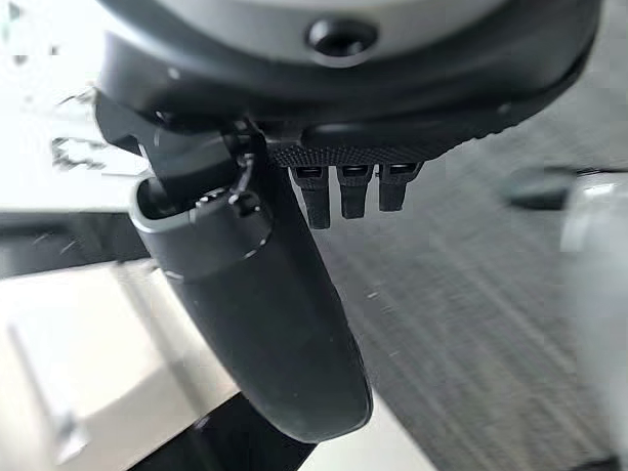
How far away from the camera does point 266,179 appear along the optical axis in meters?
0.067

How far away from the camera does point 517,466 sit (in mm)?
537

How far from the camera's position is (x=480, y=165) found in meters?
0.553

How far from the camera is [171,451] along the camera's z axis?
373 mm

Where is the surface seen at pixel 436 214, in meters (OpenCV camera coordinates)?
(0.237, -0.040, 0.592)

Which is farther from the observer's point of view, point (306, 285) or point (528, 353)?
point (528, 353)

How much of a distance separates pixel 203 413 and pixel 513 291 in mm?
538

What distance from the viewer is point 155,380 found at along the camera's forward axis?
422mm

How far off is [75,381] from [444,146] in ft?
1.587

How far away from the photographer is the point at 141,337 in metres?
0.453

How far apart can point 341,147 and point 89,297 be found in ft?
1.691

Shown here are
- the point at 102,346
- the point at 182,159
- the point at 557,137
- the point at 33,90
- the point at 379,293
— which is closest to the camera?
the point at 182,159

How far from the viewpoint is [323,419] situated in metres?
0.100

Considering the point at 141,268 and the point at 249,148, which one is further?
the point at 141,268

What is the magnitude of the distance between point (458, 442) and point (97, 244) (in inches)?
29.51

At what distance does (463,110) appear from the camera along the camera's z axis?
0.055 meters

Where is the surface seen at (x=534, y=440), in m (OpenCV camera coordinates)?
(0.387, 0.361, 0.524)

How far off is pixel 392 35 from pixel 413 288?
0.622 metres

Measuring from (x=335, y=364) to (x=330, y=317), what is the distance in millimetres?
17

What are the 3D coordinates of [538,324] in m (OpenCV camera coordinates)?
(0.381, 0.151, 0.517)

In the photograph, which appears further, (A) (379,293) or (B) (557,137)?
(A) (379,293)

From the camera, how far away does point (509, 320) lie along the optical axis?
1.764 ft

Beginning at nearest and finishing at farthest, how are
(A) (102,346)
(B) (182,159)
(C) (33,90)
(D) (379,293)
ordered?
(B) (182,159) → (C) (33,90) → (A) (102,346) → (D) (379,293)
